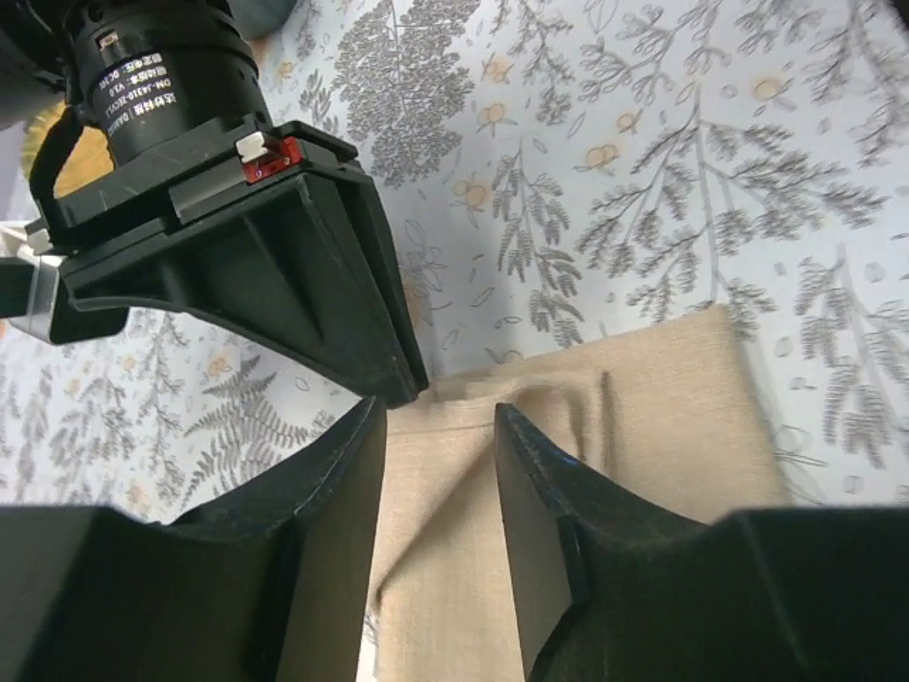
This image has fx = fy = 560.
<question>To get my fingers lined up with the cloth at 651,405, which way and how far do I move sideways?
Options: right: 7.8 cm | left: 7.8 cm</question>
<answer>right: 7.8 cm</answer>
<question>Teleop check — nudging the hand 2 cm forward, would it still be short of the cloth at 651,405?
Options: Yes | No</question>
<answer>Yes</answer>
